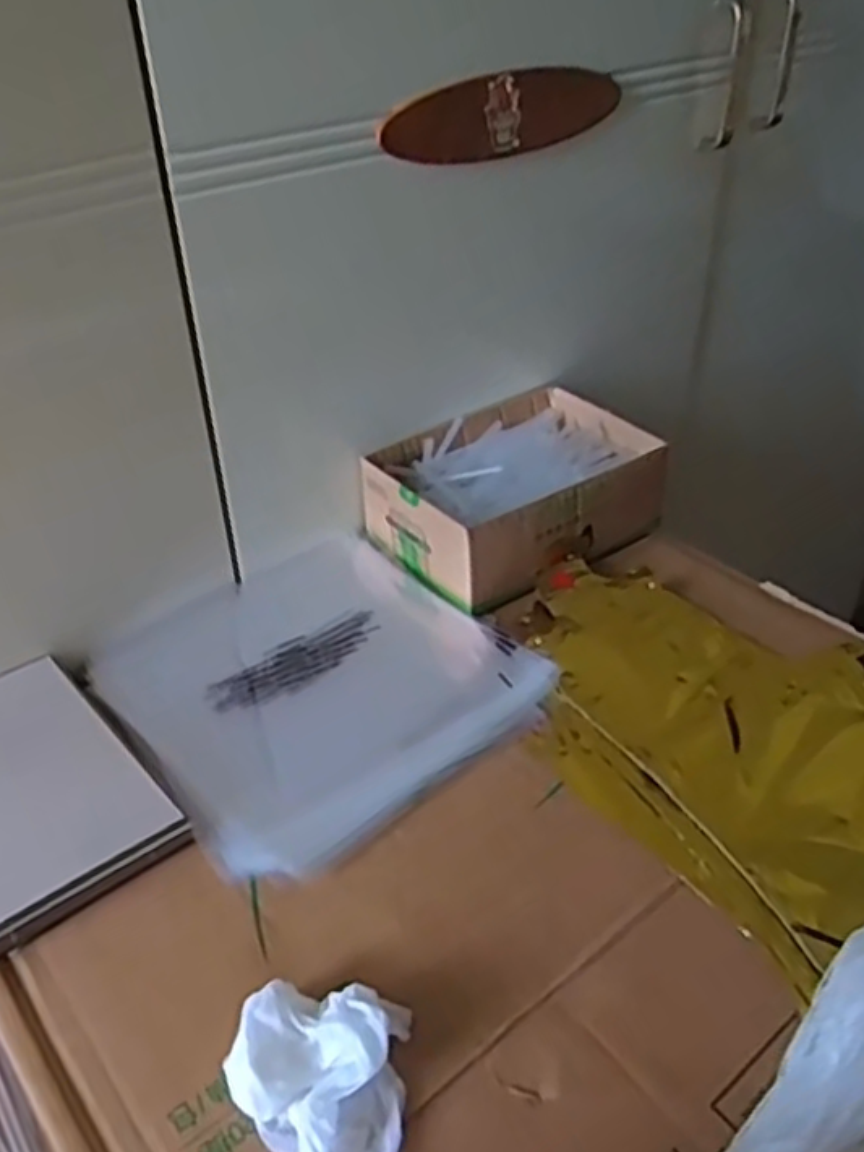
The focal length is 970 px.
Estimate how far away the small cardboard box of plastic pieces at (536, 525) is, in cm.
69.4
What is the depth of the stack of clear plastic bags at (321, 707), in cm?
58.6
